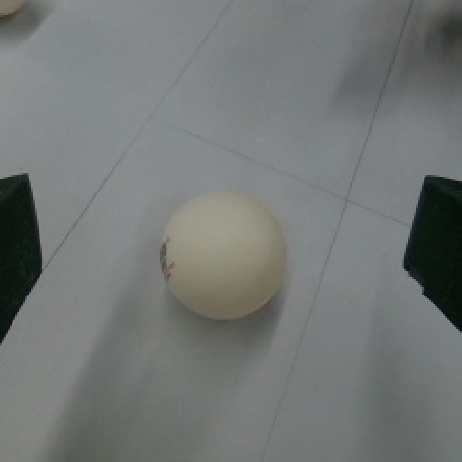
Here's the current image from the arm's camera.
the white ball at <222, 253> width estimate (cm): 3.7
